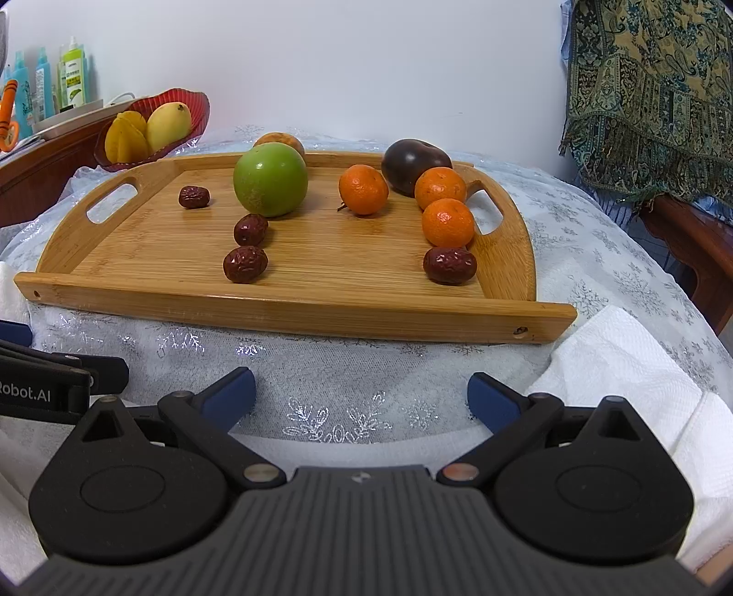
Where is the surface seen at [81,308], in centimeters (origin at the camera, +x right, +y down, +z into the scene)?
(-18.5, 1.1, 16.7)

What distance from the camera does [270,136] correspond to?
28.9 centimetres

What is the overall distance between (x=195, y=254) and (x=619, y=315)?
29.7 centimetres

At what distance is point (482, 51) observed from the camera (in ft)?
1.713

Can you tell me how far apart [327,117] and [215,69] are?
280 millimetres

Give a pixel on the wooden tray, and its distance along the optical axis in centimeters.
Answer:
(293,317), 16.0 centimeters

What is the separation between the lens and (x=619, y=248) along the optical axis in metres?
0.288

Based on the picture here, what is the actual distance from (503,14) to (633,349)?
0.668 meters

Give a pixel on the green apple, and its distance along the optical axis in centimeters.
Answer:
(270, 178), 22.7 centimeters

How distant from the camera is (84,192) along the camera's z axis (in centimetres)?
34.9

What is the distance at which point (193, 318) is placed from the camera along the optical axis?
0.165 metres

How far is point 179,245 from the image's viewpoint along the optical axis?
22.3cm

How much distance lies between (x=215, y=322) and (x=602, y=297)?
0.871ft

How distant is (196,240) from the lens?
0.228 metres

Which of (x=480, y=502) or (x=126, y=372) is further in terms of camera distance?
(x=126, y=372)

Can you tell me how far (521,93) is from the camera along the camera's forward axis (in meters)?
0.564

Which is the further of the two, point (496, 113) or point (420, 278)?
point (496, 113)

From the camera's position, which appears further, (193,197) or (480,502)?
(193,197)

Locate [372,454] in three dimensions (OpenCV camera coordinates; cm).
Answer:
(0.4, 6.6, 12.9)
